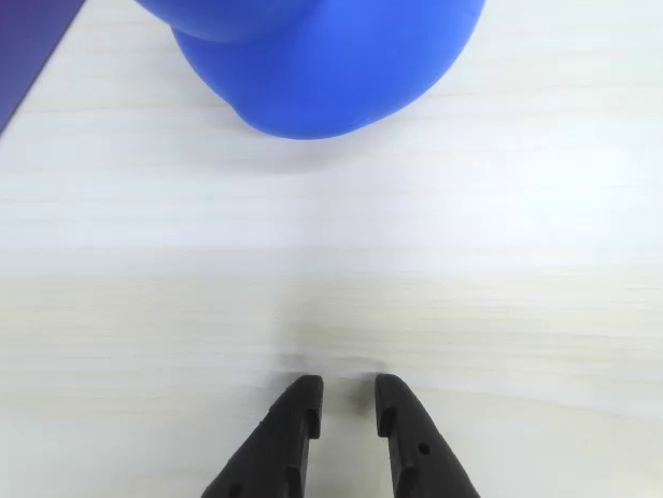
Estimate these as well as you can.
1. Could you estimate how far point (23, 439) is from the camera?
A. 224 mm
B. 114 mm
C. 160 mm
B. 114 mm
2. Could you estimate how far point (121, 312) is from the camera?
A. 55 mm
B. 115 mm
B. 115 mm
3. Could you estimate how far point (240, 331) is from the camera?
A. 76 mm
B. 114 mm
B. 114 mm
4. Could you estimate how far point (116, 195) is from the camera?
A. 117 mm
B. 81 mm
A. 117 mm
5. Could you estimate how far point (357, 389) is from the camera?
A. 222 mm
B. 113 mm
B. 113 mm
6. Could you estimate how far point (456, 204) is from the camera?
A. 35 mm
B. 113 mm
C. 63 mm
B. 113 mm
